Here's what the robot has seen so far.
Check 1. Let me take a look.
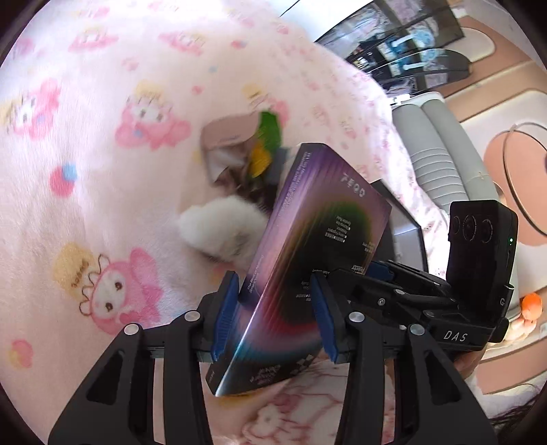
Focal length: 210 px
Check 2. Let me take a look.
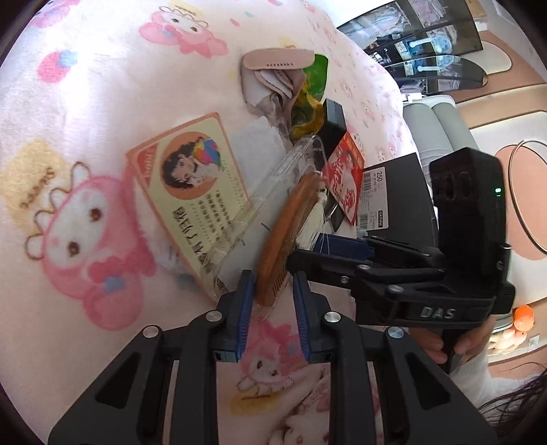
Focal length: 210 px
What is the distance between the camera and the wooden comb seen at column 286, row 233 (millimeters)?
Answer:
139 millimetres.
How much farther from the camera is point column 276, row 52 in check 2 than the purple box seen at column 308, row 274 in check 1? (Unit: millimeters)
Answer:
36 millimetres.
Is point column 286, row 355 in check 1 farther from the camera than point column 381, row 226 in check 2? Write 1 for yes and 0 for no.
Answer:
0
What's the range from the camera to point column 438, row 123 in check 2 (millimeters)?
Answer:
961 millimetres.
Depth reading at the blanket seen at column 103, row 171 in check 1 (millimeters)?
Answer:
111 millimetres.
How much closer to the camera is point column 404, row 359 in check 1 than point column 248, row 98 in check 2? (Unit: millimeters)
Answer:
103 millimetres.
